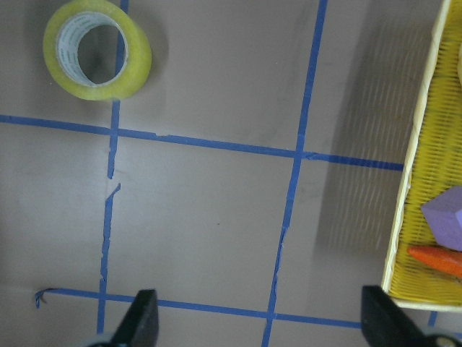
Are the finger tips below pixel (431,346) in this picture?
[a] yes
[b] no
[b]
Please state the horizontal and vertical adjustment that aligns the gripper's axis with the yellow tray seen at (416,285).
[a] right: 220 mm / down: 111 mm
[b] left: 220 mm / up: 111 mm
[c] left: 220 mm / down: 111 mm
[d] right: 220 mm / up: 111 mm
[a]
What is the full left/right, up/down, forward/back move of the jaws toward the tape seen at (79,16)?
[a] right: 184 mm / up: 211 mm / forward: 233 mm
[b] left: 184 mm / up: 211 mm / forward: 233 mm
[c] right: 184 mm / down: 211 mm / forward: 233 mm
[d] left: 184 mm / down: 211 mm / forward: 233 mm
[b]
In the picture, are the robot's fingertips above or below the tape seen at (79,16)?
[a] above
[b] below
[b]
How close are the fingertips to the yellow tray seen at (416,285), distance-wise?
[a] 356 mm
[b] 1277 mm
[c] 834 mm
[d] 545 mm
[a]
